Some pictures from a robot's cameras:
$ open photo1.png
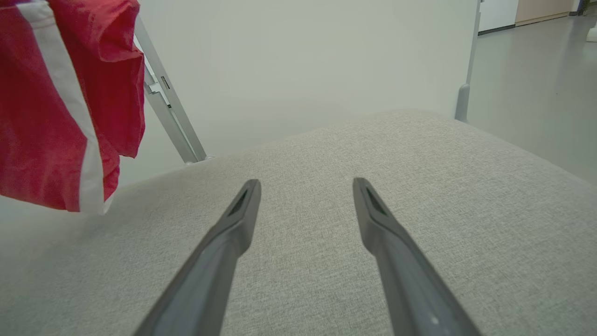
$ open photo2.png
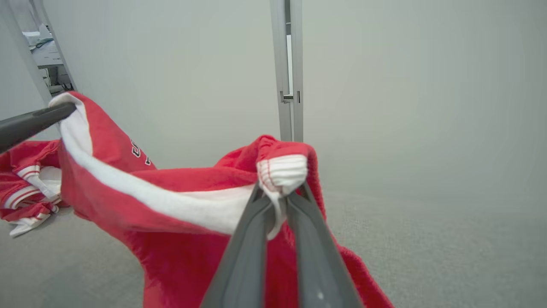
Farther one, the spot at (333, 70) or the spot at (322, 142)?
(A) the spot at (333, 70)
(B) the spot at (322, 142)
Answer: B
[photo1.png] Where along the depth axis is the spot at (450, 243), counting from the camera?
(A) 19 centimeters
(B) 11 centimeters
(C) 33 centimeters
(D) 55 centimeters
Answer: A
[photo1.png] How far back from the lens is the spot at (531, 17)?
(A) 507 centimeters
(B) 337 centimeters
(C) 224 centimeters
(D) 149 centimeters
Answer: C
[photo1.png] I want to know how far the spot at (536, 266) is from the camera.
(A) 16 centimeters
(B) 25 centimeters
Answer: A
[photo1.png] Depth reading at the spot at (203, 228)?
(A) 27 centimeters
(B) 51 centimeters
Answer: A
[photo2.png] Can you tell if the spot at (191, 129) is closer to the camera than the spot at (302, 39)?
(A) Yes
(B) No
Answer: B
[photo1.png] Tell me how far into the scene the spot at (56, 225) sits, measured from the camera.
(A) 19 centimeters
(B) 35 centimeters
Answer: B
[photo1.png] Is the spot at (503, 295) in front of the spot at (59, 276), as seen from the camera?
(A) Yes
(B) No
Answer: A
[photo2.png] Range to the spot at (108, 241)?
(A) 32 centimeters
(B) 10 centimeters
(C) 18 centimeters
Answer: A
